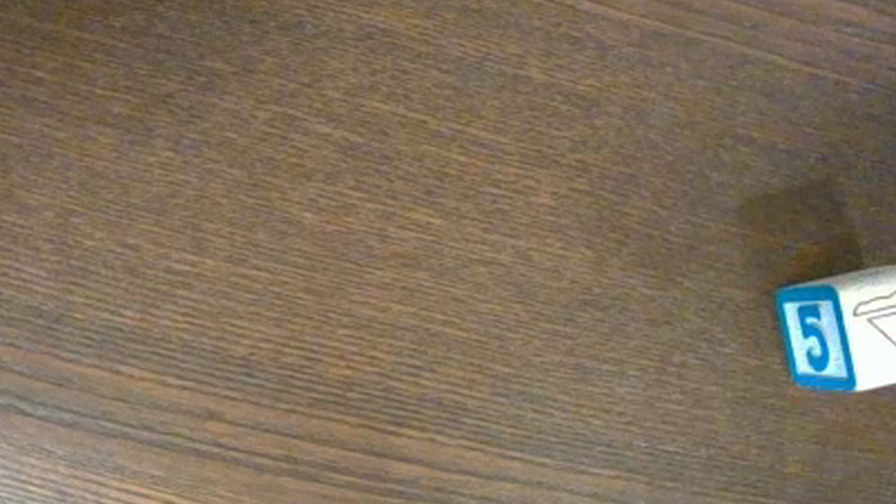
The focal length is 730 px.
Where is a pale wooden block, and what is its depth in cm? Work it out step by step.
Pixel: (872, 328)
Opposite edges: (860, 273), (882, 384)
Size in the image = √((882 − 860)² + (384 − 273)²) = 113 px
True size ≈ 3.1 cm
Distance = focal length × true size ÷ size in the image = 730 × 3.1 ÷ 113 = 20.0 cm
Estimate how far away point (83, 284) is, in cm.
22.4
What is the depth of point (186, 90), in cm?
22.4
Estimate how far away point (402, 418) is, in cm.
22.4
